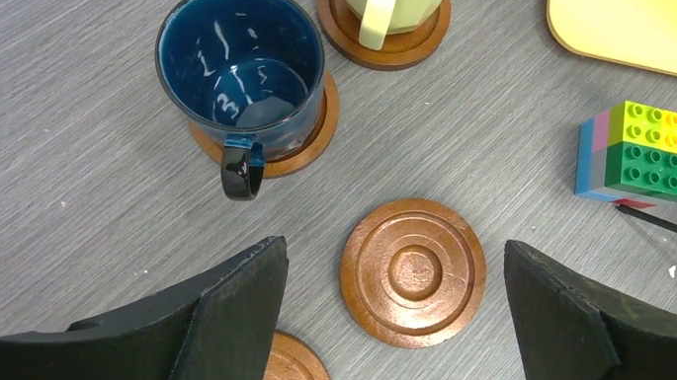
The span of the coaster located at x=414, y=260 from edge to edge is 0.108 meters.
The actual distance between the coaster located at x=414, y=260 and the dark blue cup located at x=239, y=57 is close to 0.187 meters.
